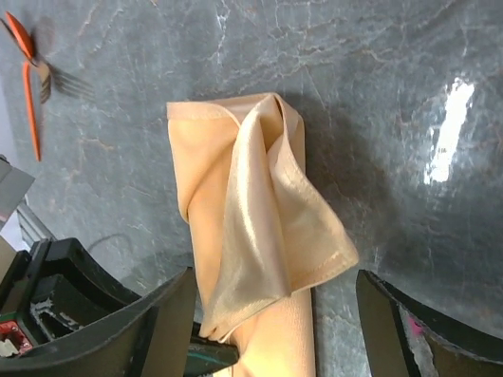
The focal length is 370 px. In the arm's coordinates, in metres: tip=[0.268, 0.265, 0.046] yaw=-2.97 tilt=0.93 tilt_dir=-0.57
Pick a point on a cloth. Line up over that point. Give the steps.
Cloth: at (269, 239)
Going straight down, the gripper lands at: (276, 280)
Gap right in the picture ~ -0.001 m
Gap up in the picture ~ 0.017 m
Picture right, in the arm's axes = (cos(yaw), sin(yaw)) = (cos(-2.97), sin(-2.97)) = (-0.985, -0.171)
Picture up, in the arm's axes = (-sin(yaw), cos(yaw)) = (0.171, -0.985)
Move = gap right * picture right + gap up * picture up = -0.001 * (-0.985, -0.171) + 0.017 * (0.171, -0.985) = (0.004, -0.017) m
Goal = tip + move = (0.268, 0.265) + (0.004, -0.017) = (0.272, 0.248) m
Distance to move = sqrt(0.004**2 + (-0.017)**2) = 0.017 m
Lined up already (within 0.02 m)? 0.017 < 0.02, so yes
